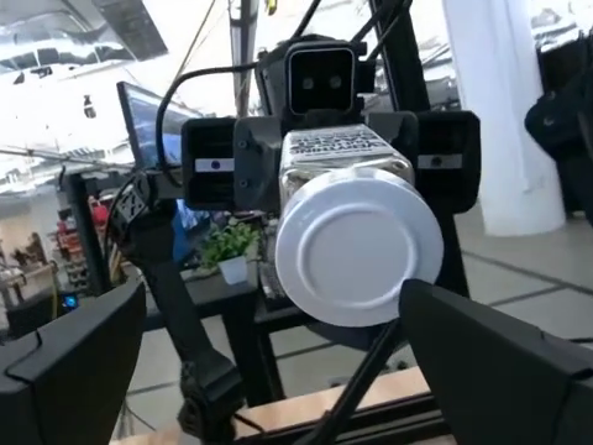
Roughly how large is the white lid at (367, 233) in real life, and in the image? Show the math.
Physical span ≈ 4.3 cm
Edge pixels: (294, 301), (415, 191)
Apparent span = √((415 - 294)² + (301 - 191)²) = 164 px
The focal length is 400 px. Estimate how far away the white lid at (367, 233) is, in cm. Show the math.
Distance = focal length · physical span / apparent span = 400 · 4.3 / 164 = 10.5 cm
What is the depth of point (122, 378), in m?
0.092
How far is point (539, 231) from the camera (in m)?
3.709
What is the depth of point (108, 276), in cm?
110.8
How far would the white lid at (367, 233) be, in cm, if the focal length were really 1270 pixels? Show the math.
Distance = focal length · physical span / apparent span = 1270 · 4.3 / 164 = 33.3 cm
